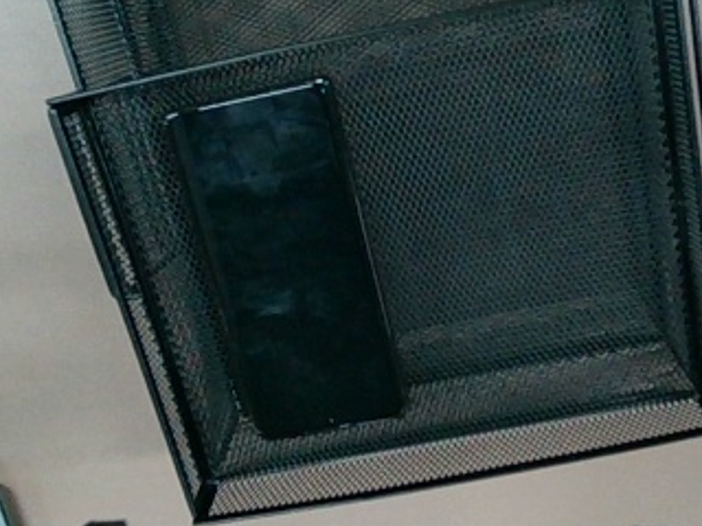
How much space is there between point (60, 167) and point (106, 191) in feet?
0.52

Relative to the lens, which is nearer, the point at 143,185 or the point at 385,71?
the point at 385,71

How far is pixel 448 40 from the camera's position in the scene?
0.34m

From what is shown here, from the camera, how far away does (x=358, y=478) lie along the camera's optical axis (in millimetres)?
393

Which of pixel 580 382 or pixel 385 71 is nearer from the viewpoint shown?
pixel 385 71

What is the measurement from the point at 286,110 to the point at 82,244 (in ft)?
0.75

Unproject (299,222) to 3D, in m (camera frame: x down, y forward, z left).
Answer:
(-0.017, 0.361, 0.021)

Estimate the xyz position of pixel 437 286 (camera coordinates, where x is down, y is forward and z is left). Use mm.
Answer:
(13, 504, -52)

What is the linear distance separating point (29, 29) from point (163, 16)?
0.08 meters

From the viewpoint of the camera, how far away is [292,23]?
1.535 feet

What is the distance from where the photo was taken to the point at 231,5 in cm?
46.8

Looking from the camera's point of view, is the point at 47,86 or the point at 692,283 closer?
the point at 692,283

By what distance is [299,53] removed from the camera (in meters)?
0.34

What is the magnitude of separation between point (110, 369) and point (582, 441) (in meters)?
0.31

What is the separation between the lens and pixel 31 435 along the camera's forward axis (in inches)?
22.50

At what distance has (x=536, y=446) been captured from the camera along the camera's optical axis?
1.248ft

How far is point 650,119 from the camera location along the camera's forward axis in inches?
14.63
